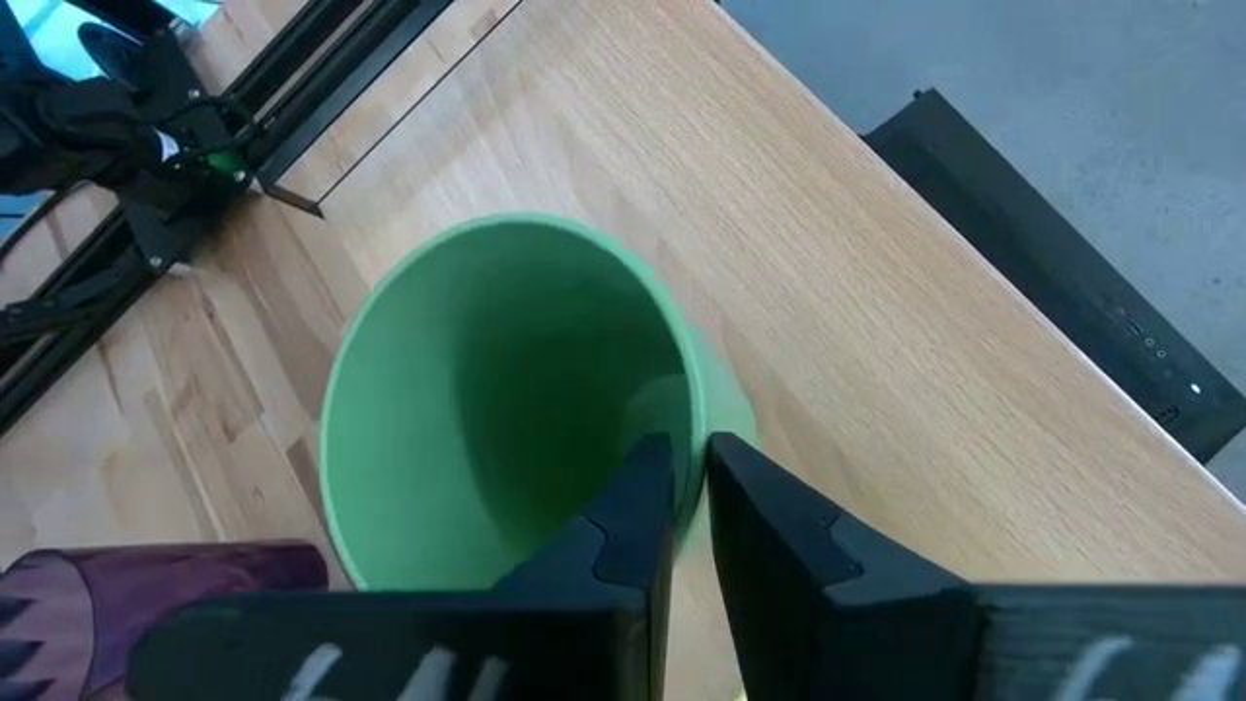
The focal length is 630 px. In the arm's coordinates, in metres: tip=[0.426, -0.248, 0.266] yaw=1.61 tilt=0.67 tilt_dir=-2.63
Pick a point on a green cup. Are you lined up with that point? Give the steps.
Green cup: at (526, 357)
Going straight down, the gripper lands at: (783, 476)
Error right in the image ≈ -0.050 m
Error up in the image ≈ 0.028 m
Image right, in the arm's axes = (cos(yaw), sin(yaw)) = (cos(1.61), sin(1.61)) = (-0.039, 0.999)
Image up, in the arm's axes = (-sin(yaw), cos(yaw)) = (-0.999, -0.039)
Move = error right × image right + error up × image up = -0.050 × (-0.039, 0.999) + 0.028 × (-0.999, -0.039) = (-0.026, -0.051) m
Target = tip + move = (0.426, -0.248) + (-0.026, -0.051) = (0.400, -0.299) m
Length of the move = √((-0.026)² + (-0.051)²) = 0.057 m
Lined up (within 0.02 m)? 0.057 ≥ 0.02, so no
